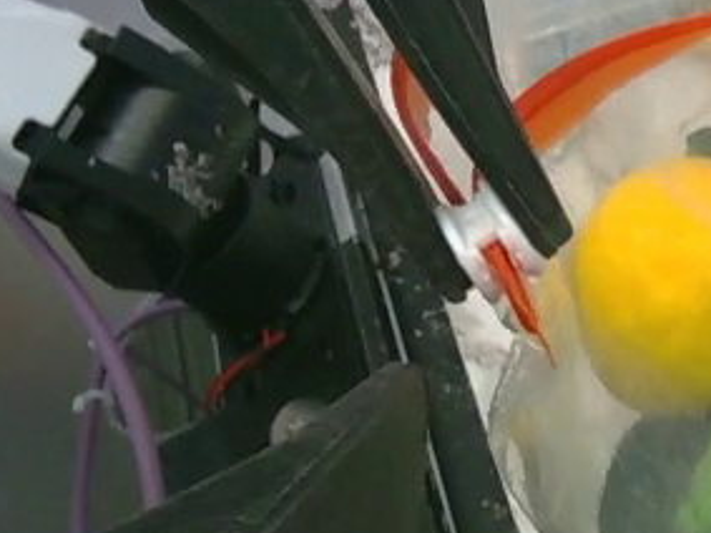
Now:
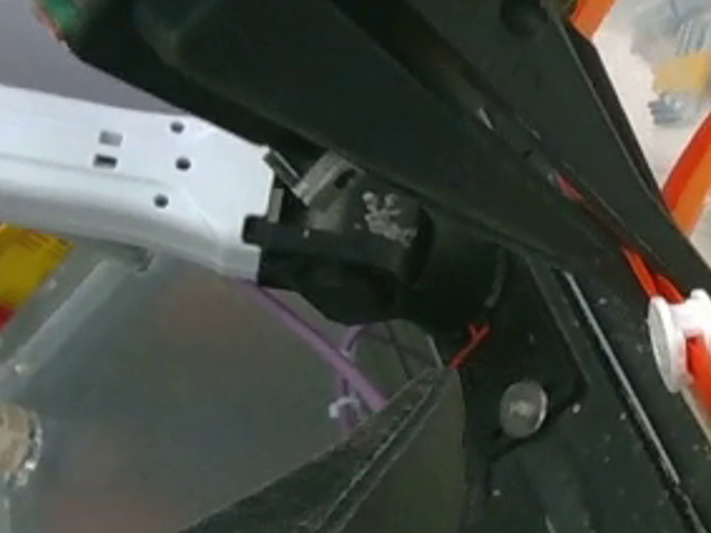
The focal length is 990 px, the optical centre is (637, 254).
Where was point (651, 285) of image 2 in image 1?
moved
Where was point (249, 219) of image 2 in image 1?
[29, 125]
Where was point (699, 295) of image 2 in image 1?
moved
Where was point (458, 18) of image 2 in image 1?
moved
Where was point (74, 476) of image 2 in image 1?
out of view
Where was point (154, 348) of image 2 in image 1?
out of view
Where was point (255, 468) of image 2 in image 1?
out of view
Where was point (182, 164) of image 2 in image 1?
out of view
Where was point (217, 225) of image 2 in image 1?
out of view
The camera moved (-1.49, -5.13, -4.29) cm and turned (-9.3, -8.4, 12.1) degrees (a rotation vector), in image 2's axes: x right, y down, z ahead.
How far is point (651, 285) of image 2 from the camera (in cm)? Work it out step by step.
Same point in image 1: it moved, so can't triangulate
Depth by eye ≈ 19.0 cm
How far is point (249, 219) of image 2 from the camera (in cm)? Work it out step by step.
Same point in image 1: (29, 125)
Lens distortion: too large to triangulate
Depth by eye ≈ 42.3 cm
